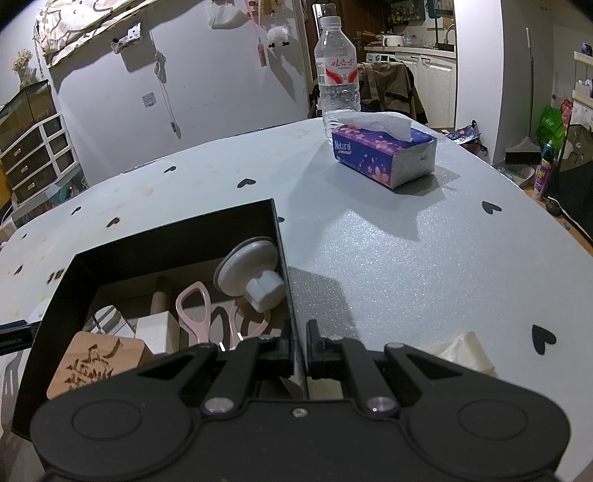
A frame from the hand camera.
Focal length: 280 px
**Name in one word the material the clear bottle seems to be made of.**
Plastic

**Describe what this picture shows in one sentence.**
A black gripper is in front of an open dark box of small items, including pink-handled scissors, on a white table that also has a tissue pack and a clear bottle on it.

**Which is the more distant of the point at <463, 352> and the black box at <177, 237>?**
The black box

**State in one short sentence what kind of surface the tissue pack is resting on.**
It is resting on a white tabletop with dark heart shapes on it.

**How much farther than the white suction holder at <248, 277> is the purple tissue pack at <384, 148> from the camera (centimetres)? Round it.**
9 centimetres

